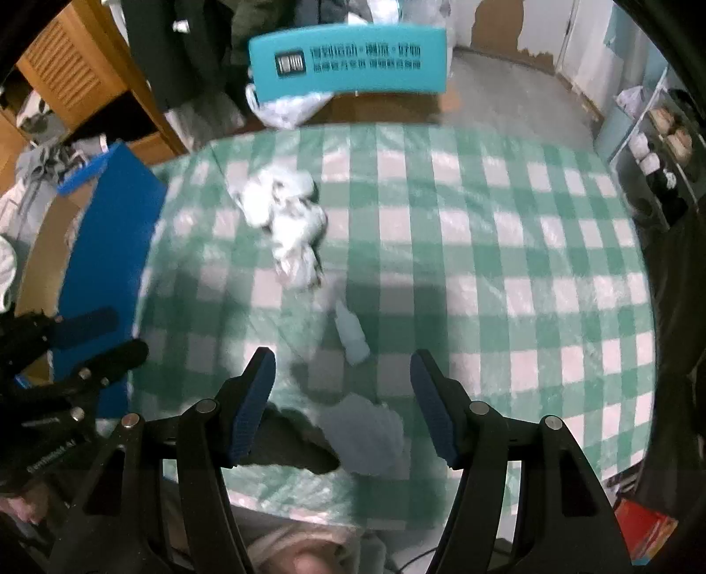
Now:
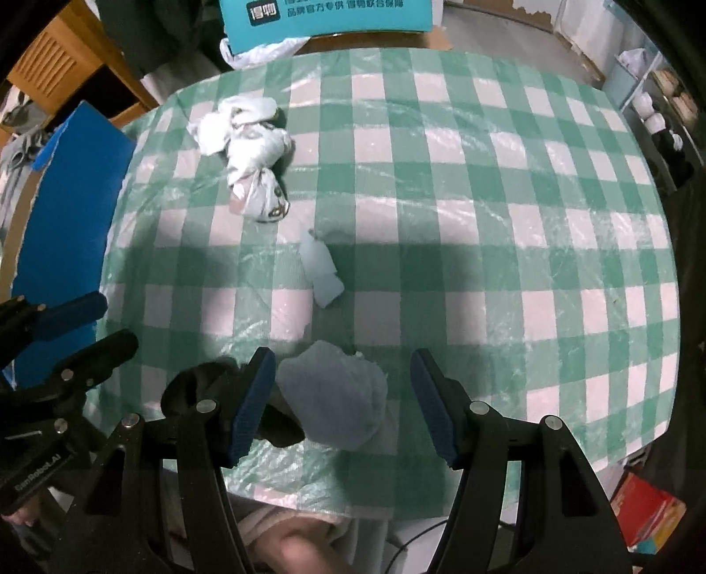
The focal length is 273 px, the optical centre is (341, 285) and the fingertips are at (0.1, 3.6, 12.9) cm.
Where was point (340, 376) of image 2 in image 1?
[369, 421]
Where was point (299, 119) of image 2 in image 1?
[331, 194]
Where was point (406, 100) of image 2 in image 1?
[424, 180]
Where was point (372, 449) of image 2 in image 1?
[390, 475]
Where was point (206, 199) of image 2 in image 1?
[247, 262]
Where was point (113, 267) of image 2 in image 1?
[152, 312]
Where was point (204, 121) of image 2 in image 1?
[248, 189]
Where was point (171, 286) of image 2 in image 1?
[214, 338]
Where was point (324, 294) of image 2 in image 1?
[354, 355]
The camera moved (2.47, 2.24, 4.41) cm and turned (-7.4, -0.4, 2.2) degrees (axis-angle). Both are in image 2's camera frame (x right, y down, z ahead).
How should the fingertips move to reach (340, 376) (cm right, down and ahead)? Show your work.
In image 1: (369, 421)
Lens distortion: too large to triangulate
Estimated depth ≈ 13.2 cm
Right of the camera ≈ -0.1 cm
Down from the camera ≈ 4.6 cm
Offset = (right, down, depth) − fingertips = (-0.1, 4.6, 13.2) − (0.1, 3.6, 12.9) = (-0.2, 1.0, 0.3) cm
Is that point where the fingertips would close? yes
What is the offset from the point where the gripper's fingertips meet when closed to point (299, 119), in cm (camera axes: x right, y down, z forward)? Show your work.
In image 1: (331, 194)
Lens distortion: too large to triangulate
Estimated depth ≈ 21.1 cm
Right of the camera ≈ -3.8 cm
Down from the camera ≈ -15.0 cm
Offset = (right, down, depth) − fingertips = (-3.8, -15.0, 21.1) − (0.1, 3.6, 12.9) = (-3.9, -18.6, 8.2) cm
Is that point where the fingertips would close? no
